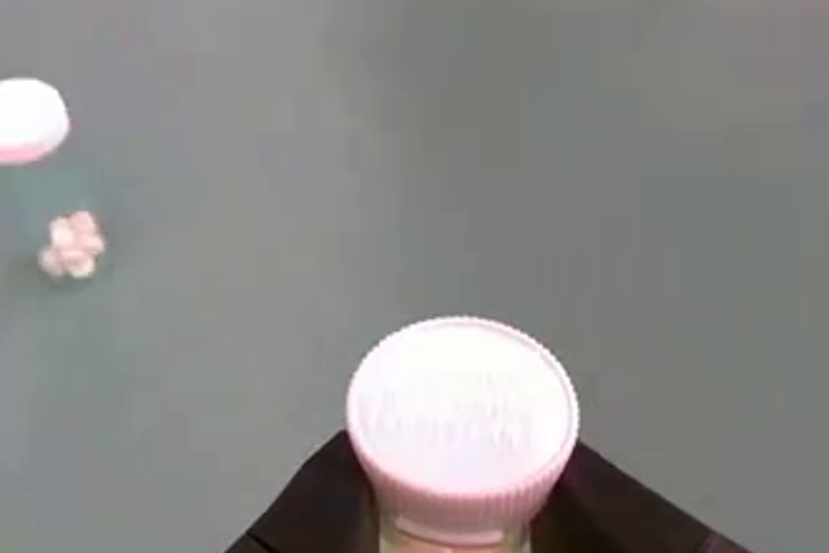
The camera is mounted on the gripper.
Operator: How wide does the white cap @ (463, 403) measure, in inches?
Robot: about 1.0 in
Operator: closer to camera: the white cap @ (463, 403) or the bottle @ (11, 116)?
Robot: the white cap
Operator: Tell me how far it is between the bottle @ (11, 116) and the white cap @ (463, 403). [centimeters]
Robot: about 17.6 cm
